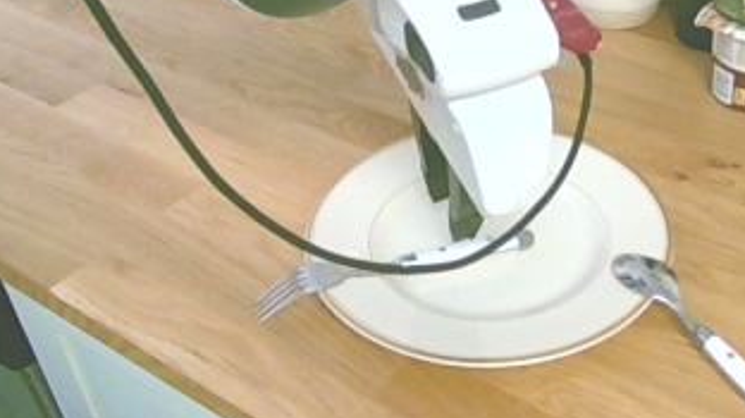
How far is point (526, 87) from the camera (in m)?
0.47
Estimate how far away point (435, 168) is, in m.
0.62
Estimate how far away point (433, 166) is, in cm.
61.4
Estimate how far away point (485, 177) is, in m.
0.47
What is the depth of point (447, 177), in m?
0.58
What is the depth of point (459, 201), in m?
0.58
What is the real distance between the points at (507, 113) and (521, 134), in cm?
1.4
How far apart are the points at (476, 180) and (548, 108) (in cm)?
5.2
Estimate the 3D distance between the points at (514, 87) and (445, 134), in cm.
7.2
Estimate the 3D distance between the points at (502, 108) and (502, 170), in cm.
3.4
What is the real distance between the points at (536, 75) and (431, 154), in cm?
15.4
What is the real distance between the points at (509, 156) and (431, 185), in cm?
16.3
